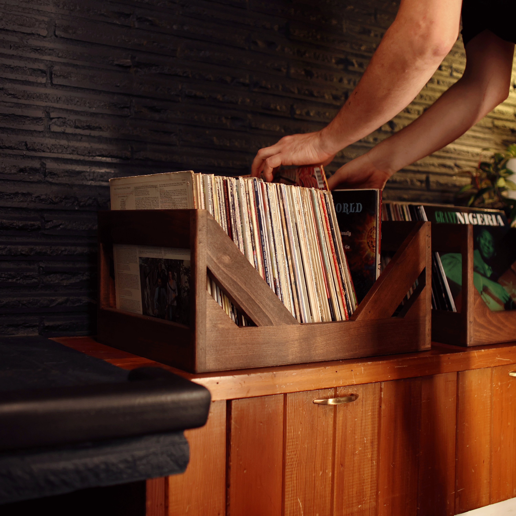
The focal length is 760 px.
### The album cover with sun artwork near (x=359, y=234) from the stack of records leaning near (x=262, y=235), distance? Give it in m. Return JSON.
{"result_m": 0.27}

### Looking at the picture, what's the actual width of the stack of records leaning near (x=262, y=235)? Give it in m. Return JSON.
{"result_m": 0.26}

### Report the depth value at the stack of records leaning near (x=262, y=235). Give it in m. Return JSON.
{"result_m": 1.41}

